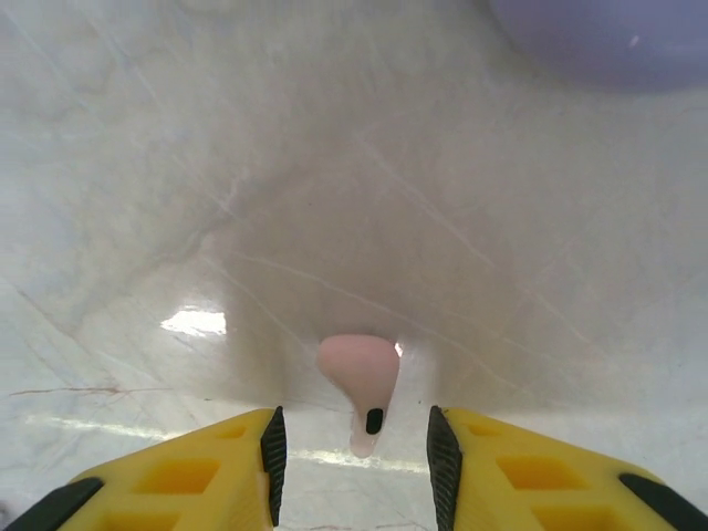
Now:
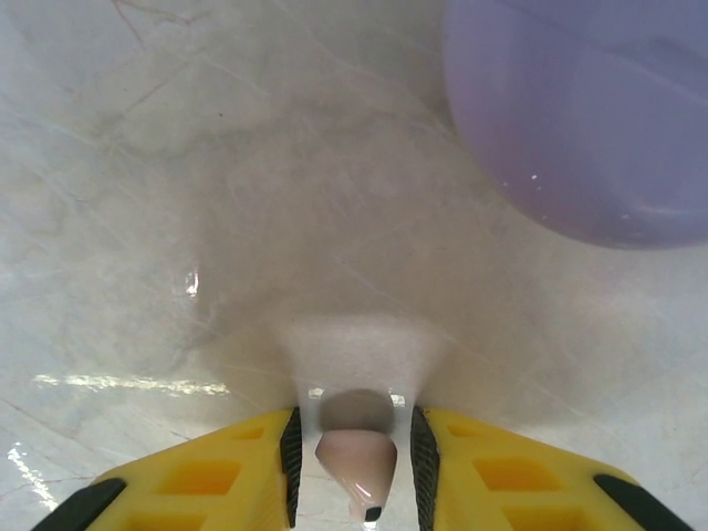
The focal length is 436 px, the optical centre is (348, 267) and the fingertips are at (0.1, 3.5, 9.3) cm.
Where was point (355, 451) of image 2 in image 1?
[358, 360]
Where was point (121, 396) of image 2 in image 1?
[128, 286]
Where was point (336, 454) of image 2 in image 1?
[338, 362]
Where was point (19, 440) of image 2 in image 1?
[17, 335]
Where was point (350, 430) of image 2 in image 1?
[354, 336]
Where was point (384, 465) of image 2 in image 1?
[387, 373]
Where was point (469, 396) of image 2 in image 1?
[475, 311]
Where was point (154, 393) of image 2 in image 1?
[162, 284]
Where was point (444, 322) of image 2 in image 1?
[455, 217]
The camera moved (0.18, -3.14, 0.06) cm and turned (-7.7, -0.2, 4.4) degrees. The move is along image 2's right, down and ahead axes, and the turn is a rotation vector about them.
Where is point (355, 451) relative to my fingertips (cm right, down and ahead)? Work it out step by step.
Match in image 1: (358, 360)
Lens distortion: small
With the camera's turn undone = (358, 360) rotated by (7.7, 0.2, -4.4) degrees = (364, 299)
Shift in y = 299 - 451 = -152 px
Pixels from centre = 299 - 267 = 32 px
Depth = (focal length × move down - pixels from centre × move ahead) / shift = (436 × (-3.14) - 32 × 0.06) / (-152) = (-1369.04 - 1.92) / (-152) = -1370.96 / (-152) = 9.0 cm
Right of the camera = (x - centre x) × depth / focal length = (355 - 348) × 9.0 / 436 = 0.1 cm
Down from the camera = (y - centre y) × depth / focal length = (451 - 267) × 9.0 / 436 = 3.8 cm
From the fingertips = (right, down, depth) - fingertips = (0.1, 3.8, 9.0) - (0.1, 3.5, 9.3) = (0.0, 0.3, -0.3) cm
If I closed now, would that point be between the fingertips? yes
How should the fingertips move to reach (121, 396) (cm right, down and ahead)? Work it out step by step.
Match in image 1: (128, 286)
Lens distortion: small
With the camera's turn undone = (128, 286) rotated by (7.7, 0.2, -4.4) degrees = (130, 244)
Shift in y = 244 - 396 = -152 px
Pixels from centre = 244 - 267 = -23 px
Depth = (focal length × move down - pixels from centre × move ahead) / shift = (436 × (-3.14) - (-23) × 0.06) / (-152) = (-1369.04 - (-1.38)) / (-152) = -1367.66 / (-152) = 9.0 cm
Right of the camera = (x - centre x) × depth / focal length = (121 - 348) × 9.0 / 436 = -4.7 cm
Down from the camera = (y - centre y) × depth / focal length = (396 - 267) × 9.0 / 436 = 2.7 cm
From the fingertips = (right, down, depth) - fingertips = (-4.7, 2.7, 9.0) - (0.1, 3.5, 9.3) = (-4.8, -0.8, -0.3) cm
If I closed now, would that point be between the fingertips? maybe
